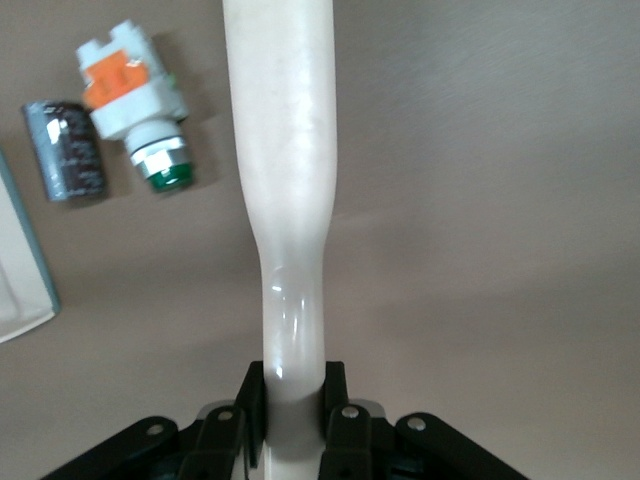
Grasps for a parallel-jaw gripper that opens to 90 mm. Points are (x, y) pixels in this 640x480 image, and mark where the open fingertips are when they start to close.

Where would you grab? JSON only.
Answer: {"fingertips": [[46, 88], [91, 212]]}

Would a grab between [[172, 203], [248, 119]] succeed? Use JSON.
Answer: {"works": false, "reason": "slips"}

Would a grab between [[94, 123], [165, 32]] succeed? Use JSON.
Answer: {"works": true}

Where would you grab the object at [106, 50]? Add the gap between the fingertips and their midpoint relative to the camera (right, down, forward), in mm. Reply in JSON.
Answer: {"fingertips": [[100, 139], [197, 90]], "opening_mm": 65, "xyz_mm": [-97, -70, 213]}

